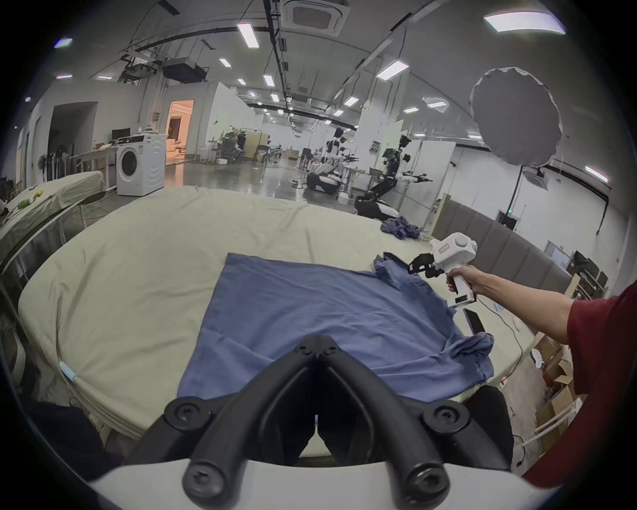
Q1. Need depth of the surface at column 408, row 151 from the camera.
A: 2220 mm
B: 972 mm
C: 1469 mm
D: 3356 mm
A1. D

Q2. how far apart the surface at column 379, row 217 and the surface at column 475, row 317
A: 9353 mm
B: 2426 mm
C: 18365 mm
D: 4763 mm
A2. B

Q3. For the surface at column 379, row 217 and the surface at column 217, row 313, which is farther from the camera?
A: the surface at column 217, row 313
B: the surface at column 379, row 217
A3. B

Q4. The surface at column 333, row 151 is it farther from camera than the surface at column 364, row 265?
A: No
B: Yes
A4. B

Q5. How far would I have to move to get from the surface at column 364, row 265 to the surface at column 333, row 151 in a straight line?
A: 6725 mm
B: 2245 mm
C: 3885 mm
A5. C

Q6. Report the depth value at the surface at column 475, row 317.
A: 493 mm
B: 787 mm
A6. A

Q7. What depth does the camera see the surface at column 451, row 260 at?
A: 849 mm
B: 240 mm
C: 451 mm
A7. C

